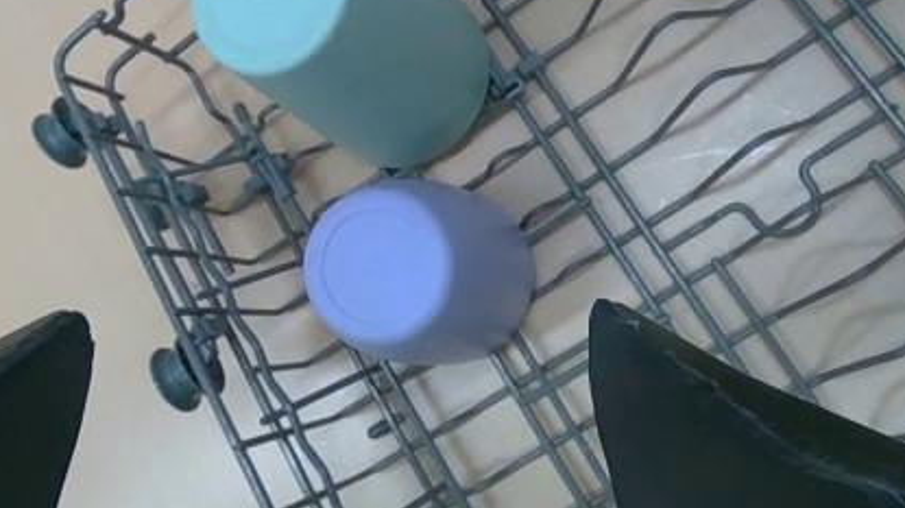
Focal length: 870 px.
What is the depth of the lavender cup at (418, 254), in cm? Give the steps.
True size ≈ 6.3 cm
Endpoints: (418, 182), (418, 363)
Size in pixels = 363 - 182 = 181 px
Depth = focal length × true size / size in pixels = 870 × 6.3 / 181 = 30.3 cm
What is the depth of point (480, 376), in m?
0.385
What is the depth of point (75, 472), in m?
0.458
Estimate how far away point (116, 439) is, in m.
0.450
